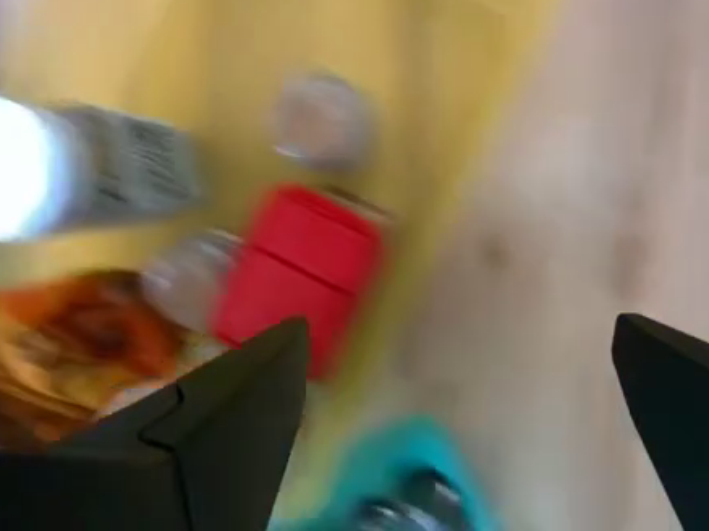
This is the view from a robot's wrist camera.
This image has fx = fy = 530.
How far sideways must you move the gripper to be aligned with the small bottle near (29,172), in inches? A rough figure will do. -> 5 to the left
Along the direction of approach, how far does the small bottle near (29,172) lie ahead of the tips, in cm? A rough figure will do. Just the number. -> 6
